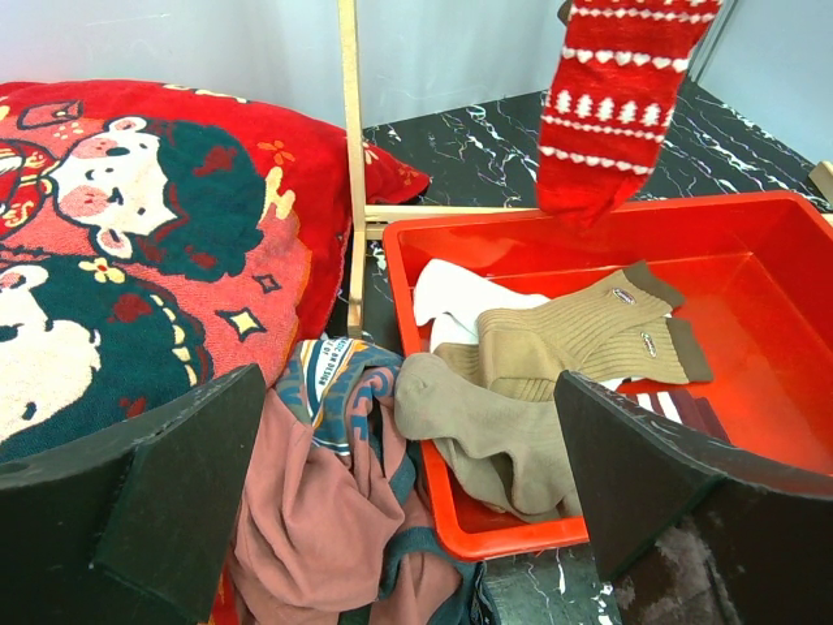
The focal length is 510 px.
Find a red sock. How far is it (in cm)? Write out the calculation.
Position in the image: (626, 52)
Edges: (555, 74), (669, 120)
Span in the image = sqrt((669 - 555)**2 + (120 - 74)**2) = 123 px
True span ~ 7.9 cm
Distance = focal length * true span / span in the image = 510 * 7.9 / 123 = 32.8 cm
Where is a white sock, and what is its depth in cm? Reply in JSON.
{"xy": [447, 287], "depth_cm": 47.9}
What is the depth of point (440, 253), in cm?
49.2
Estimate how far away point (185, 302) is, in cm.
33.2
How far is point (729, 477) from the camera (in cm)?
6.7
